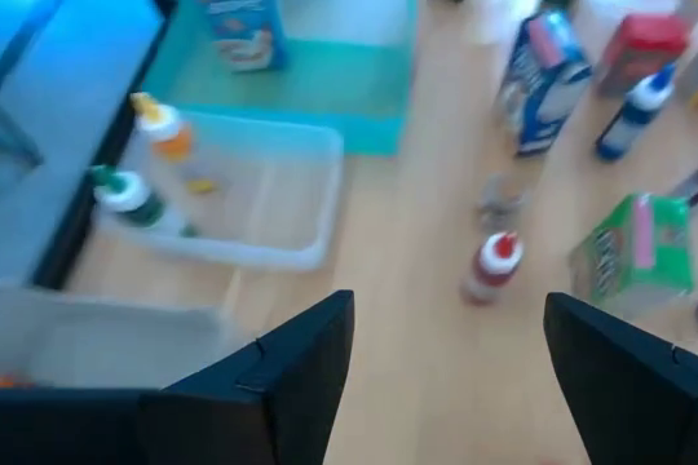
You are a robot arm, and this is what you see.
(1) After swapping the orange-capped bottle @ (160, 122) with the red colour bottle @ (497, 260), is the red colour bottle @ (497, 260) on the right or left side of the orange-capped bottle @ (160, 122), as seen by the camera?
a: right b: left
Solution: b
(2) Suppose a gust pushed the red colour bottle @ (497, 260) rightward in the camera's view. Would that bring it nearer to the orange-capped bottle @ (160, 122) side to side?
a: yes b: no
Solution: b
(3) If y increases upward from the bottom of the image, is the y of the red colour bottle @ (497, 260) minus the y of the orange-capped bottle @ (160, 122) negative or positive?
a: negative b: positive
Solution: a
